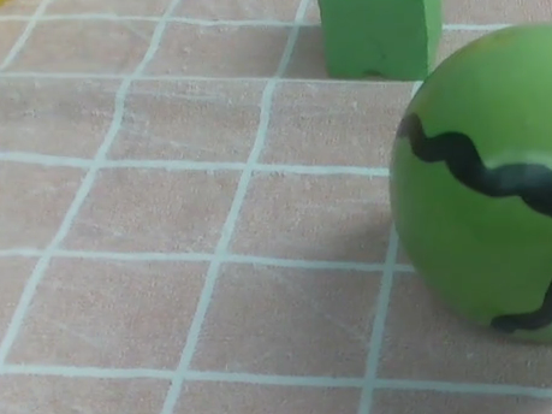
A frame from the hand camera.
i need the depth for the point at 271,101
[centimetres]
36.3 cm
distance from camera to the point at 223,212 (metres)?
0.326 m
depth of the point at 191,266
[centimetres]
31.2 cm
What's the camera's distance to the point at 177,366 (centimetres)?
28.6 cm
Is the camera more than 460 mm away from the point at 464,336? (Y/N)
N
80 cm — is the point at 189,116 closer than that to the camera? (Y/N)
Y
